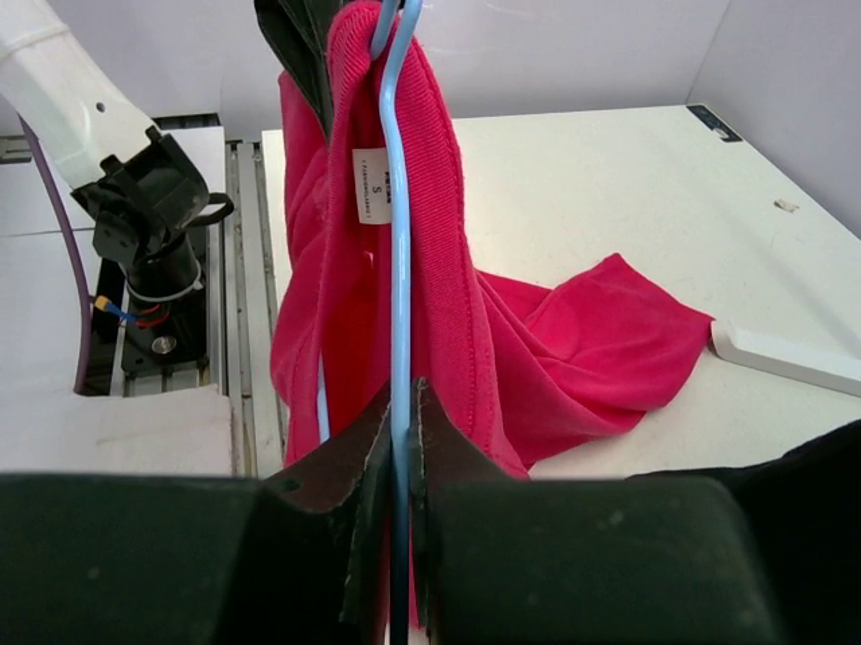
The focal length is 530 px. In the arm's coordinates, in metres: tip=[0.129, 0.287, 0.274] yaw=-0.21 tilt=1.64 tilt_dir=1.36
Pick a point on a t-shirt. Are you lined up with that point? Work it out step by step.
T-shirt: pixel (444, 270)
Spot straight below the gripper: (388, 629)
Error right in the picture ~ 0.008 m
Error up in the picture ~ 0.021 m
Picture right, in the arm's axes = (cos(yaw), sin(yaw)) = (cos(-0.21), sin(-0.21)) = (0.978, -0.208)
Picture up, in the arm's axes = (-sin(yaw), cos(yaw)) = (0.208, 0.978)
Move = error right * picture right + error up * picture up = 0.008 * (0.978, -0.208) + 0.021 * (0.208, 0.978) = (0.012, 0.019) m
New position = tip + move = (0.129, 0.287) + (0.012, 0.019) = (0.141, 0.306) m
Distance to move = sqrt(0.012**2 + 0.019**2) = 0.022 m
Lined up (within 0.02 m)? 0.022 >= 0.02, so no
